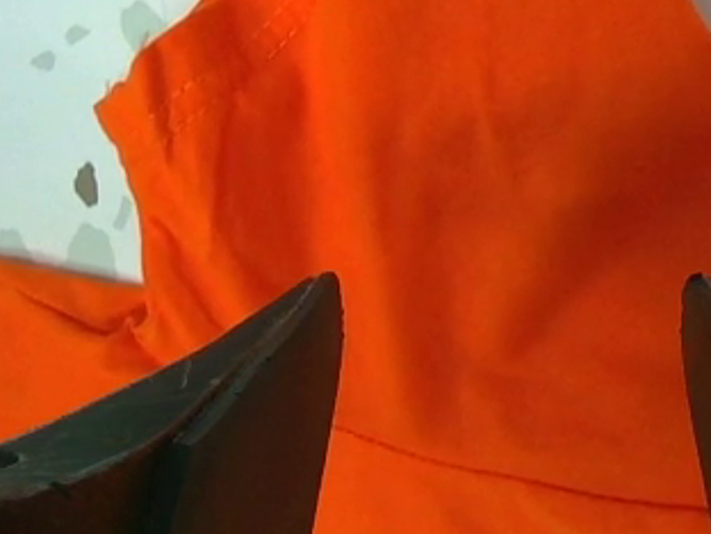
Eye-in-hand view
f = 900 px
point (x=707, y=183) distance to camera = 18 cm.
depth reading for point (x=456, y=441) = 22 cm.
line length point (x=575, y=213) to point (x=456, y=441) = 7 cm.
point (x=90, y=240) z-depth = 27 cm.
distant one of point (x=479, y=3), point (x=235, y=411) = Point (x=479, y=3).
